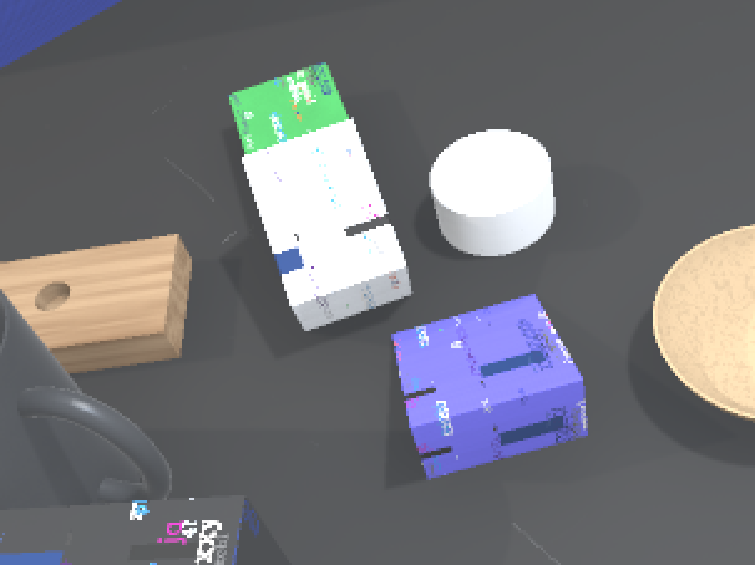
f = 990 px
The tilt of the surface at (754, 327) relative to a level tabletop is 0 degrees.
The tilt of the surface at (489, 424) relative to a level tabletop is 90 degrees.
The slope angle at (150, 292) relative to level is 0 degrees.
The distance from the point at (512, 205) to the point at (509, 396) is 4.2 inches.
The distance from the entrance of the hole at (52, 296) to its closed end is 0.4 inches.
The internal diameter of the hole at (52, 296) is 0.7 inches.
